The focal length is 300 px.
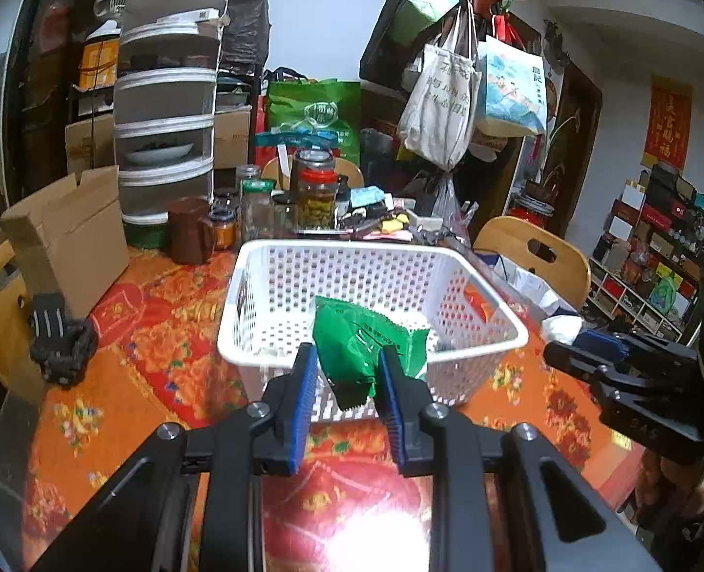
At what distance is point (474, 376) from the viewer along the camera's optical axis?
0.964 feet

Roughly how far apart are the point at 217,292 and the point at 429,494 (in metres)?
0.431

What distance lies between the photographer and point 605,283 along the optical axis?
206.4cm

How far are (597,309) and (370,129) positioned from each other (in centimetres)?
263.0

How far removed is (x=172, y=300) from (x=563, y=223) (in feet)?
11.581

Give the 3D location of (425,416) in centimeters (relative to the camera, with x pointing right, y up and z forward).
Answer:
(2.0, -3.5, 7.4)

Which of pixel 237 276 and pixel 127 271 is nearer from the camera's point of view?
pixel 237 276

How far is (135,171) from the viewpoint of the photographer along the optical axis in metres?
0.466

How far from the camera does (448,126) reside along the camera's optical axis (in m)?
0.813

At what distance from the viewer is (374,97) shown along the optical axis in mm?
1233

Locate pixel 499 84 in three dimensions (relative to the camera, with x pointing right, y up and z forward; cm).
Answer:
(45.3, 60.9, 68.6)

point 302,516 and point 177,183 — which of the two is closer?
point 302,516

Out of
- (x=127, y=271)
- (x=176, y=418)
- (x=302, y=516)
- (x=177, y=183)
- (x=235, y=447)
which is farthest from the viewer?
(x=177, y=183)

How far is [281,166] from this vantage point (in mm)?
1030

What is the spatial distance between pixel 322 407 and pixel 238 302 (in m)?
0.135

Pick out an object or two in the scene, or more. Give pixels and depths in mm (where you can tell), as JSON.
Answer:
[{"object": "cardboard box", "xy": [72, 230]}, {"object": "round table", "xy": [125, 372], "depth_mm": 301}, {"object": "brown pot", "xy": [189, 230], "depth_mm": 493}, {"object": "white perforated basket", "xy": [257, 318]}, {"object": "green soft packet", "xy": [367, 340], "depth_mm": 133}]

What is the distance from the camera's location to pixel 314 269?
1.360 feet

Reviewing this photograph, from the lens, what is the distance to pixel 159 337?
365 millimetres
